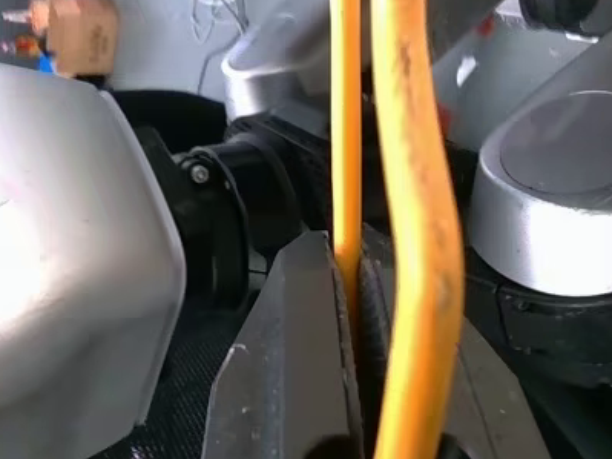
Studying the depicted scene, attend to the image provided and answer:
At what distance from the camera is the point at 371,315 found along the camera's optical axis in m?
0.075

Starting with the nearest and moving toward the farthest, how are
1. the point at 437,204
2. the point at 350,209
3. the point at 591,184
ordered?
the point at 437,204 → the point at 350,209 → the point at 591,184

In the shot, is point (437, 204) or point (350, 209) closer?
point (437, 204)

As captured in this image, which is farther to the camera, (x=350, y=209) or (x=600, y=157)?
(x=600, y=157)

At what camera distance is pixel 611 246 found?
9.70 inches

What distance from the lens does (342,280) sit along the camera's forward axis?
8.1 centimetres

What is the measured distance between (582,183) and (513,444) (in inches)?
8.48

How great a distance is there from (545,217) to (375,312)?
0.202 m

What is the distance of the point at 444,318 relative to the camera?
0.055 metres

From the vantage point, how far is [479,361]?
71mm

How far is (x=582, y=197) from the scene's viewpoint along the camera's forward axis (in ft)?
0.815

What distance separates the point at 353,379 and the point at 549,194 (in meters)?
0.212

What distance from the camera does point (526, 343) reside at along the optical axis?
0.931ft

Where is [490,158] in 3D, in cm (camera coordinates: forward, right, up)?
(27.7, 8.4, 3.2)

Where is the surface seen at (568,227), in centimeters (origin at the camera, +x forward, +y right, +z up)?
(25.1, 10.7, 0.1)

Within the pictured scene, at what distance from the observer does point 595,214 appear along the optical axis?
0.801 ft

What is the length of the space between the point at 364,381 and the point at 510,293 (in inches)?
8.69

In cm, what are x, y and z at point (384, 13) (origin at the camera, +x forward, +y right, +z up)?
(5.5, 0.7, 2.0)

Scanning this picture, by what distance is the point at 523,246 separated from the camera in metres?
0.265

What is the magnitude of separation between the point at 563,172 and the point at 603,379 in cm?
10.0

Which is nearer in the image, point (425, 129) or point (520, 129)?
point (425, 129)

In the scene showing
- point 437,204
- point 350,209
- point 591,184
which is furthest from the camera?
point 591,184

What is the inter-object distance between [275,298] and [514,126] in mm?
239
